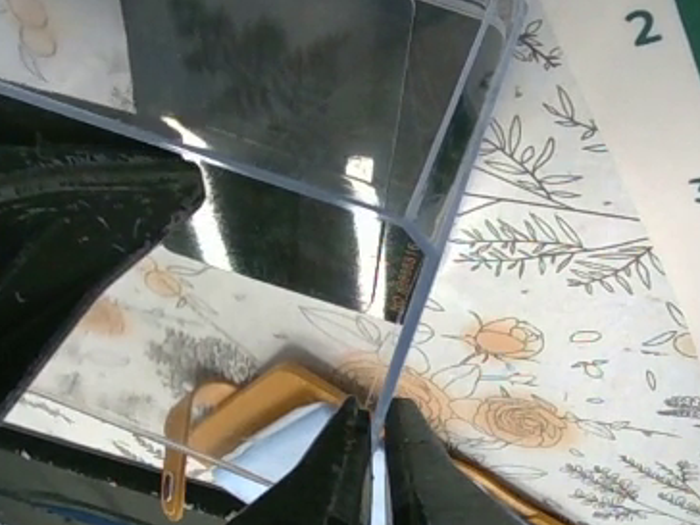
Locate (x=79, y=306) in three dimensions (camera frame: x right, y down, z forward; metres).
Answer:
(-0.049, 0.008, 0.154)

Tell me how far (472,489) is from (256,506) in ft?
0.084

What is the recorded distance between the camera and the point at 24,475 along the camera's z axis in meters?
0.441

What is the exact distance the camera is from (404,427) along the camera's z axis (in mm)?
124

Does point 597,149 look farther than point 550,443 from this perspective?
No

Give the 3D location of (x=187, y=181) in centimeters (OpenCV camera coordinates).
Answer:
(-3.0, -1.5, 15.7)

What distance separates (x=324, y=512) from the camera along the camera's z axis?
91 millimetres

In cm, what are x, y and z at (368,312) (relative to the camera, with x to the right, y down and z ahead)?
(0.5, 1.4, 22.3)

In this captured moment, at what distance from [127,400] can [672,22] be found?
255 millimetres

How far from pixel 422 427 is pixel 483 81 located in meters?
0.064

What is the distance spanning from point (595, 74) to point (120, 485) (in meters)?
0.328

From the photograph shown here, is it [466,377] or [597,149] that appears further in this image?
[466,377]

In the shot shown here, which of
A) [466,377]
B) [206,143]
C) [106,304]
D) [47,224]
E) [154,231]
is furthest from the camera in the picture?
[106,304]

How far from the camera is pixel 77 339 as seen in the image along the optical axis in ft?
0.992

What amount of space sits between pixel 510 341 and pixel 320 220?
0.218ft

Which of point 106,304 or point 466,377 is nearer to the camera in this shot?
point 466,377

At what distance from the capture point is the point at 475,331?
22.0 cm

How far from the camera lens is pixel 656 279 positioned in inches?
7.19

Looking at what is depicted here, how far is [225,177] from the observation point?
186mm

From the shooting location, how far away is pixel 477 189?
0.182 meters

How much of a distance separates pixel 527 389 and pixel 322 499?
14.6 cm

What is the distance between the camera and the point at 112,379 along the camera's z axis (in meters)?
0.318

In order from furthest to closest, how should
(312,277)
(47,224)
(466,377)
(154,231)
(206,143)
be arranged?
(466,377), (312,277), (206,143), (154,231), (47,224)
